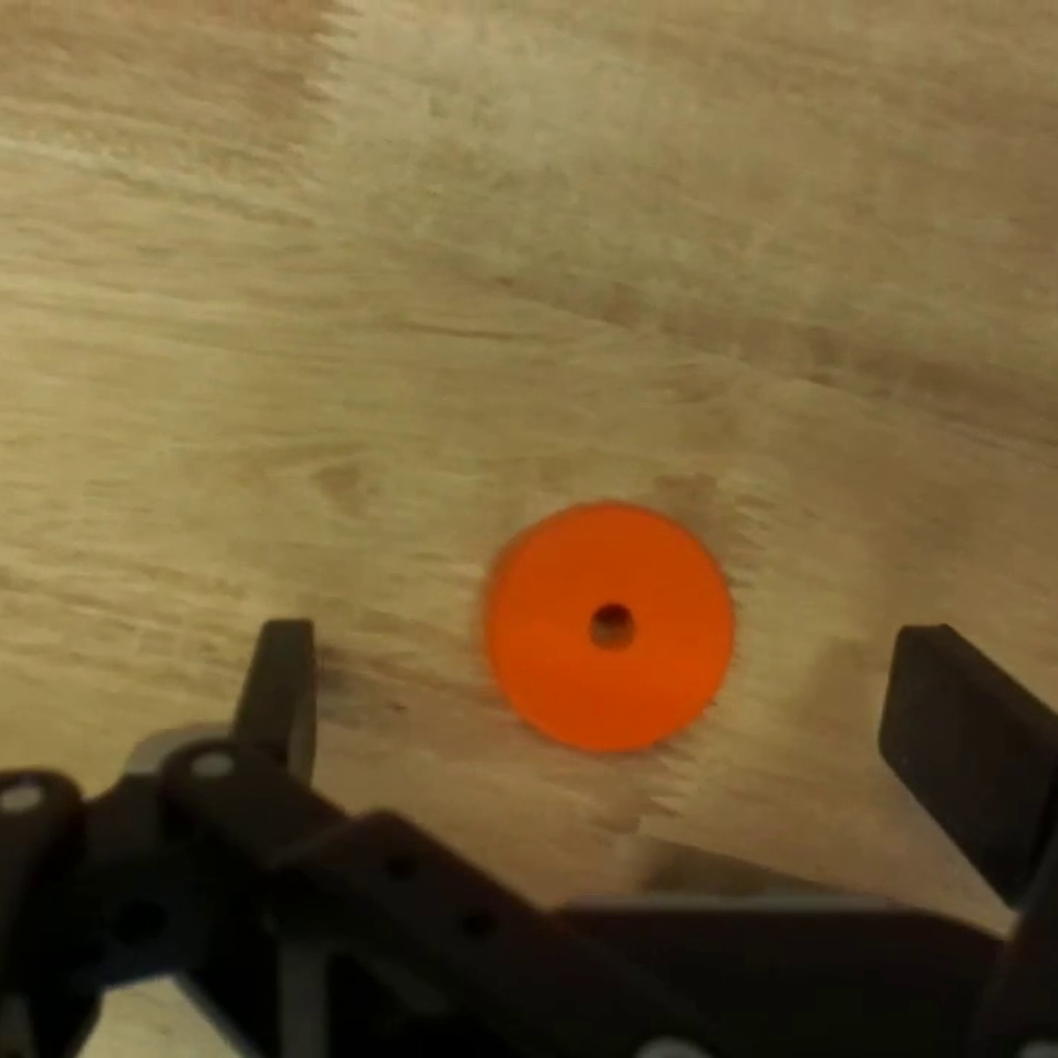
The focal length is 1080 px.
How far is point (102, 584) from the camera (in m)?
0.165
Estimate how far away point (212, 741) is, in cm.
11.6
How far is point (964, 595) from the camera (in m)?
0.171
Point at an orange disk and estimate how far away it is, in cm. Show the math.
Position in the image: (610, 600)
Edges: (485, 626), (732, 626)
Size in pixels = 732 − 485 = 247 px
Actual size ≈ 3.7 cm
Depth = focal length × actual size / size in pixels = 1080 × 3.7 / 247 = 16.2 cm
